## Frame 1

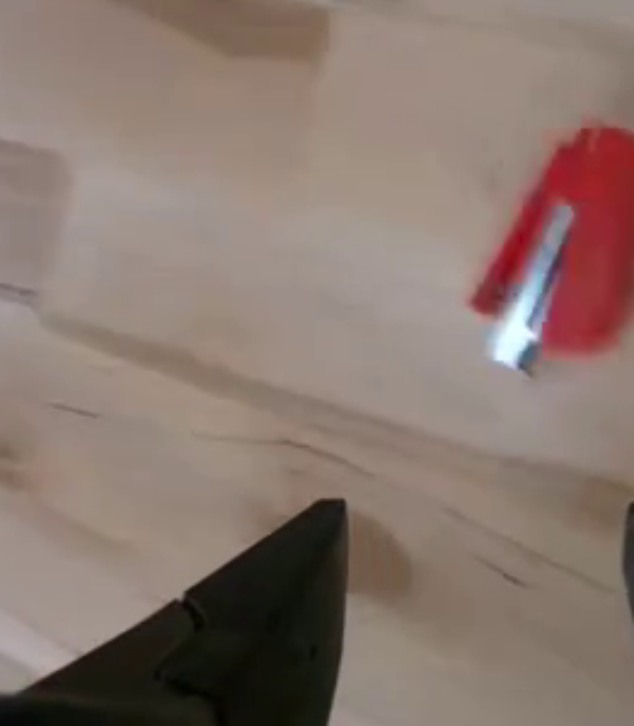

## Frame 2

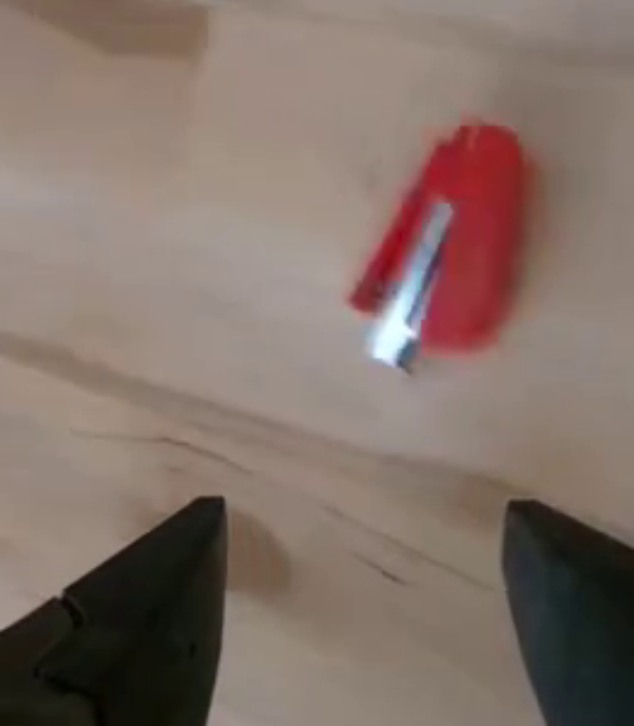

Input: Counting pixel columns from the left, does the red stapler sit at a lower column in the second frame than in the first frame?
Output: Yes.
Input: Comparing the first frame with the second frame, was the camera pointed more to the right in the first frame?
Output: No.
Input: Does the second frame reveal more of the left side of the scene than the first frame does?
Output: No.
